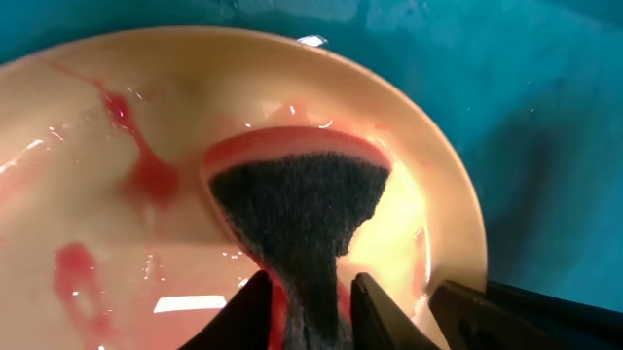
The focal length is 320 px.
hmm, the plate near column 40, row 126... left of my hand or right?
Left.

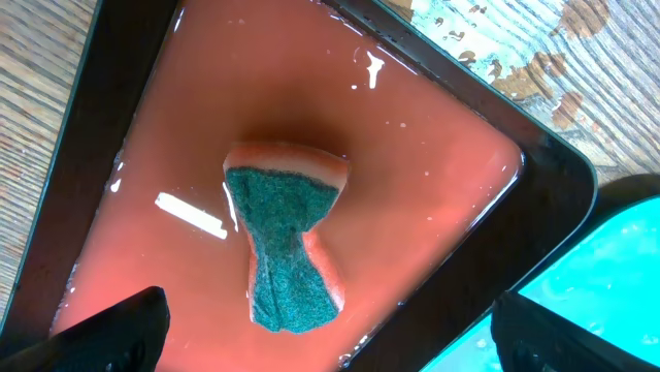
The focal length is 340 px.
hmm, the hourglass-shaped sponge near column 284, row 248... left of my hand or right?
Left.

